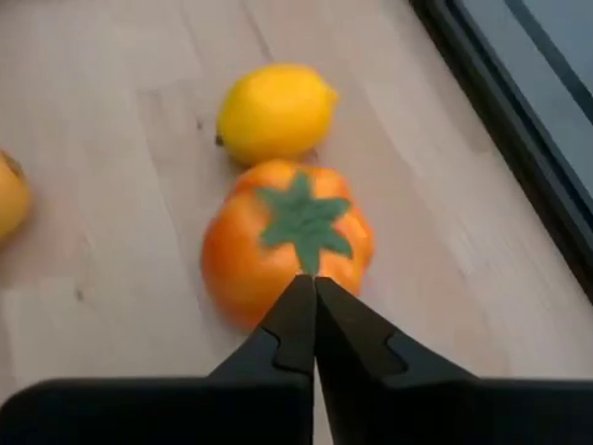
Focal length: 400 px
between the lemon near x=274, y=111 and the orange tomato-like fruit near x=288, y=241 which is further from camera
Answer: Looks like the lemon.
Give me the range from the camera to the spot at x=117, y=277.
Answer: 8.1 inches from the camera.
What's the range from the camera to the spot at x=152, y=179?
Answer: Around 8.9 inches.
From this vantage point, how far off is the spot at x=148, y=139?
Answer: Its depth is about 9.2 inches.
